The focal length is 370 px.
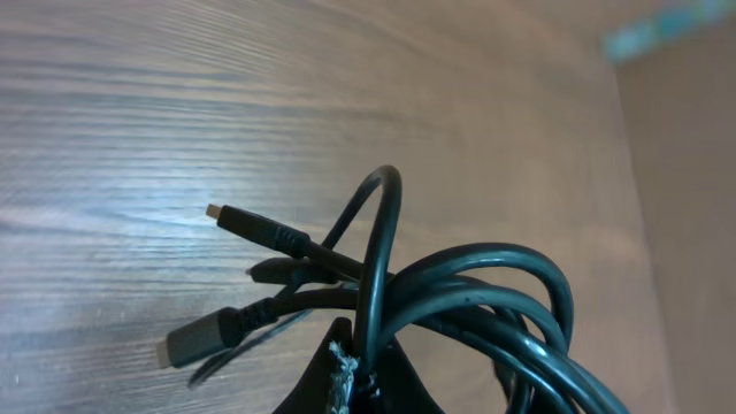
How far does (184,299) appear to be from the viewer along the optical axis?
0.260 metres

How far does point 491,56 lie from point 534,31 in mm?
145

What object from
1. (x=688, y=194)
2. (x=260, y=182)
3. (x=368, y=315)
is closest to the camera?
(x=368, y=315)

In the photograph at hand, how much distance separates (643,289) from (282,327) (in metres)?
0.675

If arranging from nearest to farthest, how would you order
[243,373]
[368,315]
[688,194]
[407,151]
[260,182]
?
1. [368,315]
2. [243,373]
3. [260,182]
4. [407,151]
5. [688,194]

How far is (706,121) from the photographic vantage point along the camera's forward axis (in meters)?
0.643

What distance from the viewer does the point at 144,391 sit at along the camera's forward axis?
23.9cm

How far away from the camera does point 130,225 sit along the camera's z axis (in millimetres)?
250

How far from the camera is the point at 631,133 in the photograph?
739 millimetres

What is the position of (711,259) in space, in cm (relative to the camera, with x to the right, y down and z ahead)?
(57.9, 8.8, 62.6)

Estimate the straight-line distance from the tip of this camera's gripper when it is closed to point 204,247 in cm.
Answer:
21.5

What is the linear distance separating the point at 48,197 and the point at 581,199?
65.0 centimetres

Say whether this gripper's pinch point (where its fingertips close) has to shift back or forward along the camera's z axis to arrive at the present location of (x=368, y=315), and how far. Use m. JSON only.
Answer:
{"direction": "back", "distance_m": 0.017}

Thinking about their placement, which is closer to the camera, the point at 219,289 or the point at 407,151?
the point at 219,289

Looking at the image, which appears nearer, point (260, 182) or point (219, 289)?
point (219, 289)

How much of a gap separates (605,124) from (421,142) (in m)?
0.481

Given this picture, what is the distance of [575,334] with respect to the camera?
51.9 centimetres

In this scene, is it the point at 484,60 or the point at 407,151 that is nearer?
the point at 407,151

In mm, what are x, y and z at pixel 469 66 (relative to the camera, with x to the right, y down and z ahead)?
(133, -186, 491)

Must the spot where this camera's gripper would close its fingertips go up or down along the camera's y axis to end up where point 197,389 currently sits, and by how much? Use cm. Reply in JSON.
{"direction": "down", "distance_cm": 9.2}

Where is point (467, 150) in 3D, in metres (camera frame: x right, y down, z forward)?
(0.121, -0.070, 0.459)

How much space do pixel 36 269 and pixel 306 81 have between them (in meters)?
0.244

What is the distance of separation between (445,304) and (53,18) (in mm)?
315

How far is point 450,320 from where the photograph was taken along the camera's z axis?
9.1cm

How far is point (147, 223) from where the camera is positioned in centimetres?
25.6

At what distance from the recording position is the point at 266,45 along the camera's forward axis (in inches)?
13.01

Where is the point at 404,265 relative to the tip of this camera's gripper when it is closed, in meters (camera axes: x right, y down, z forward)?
(0.036, 0.024, 0.279)
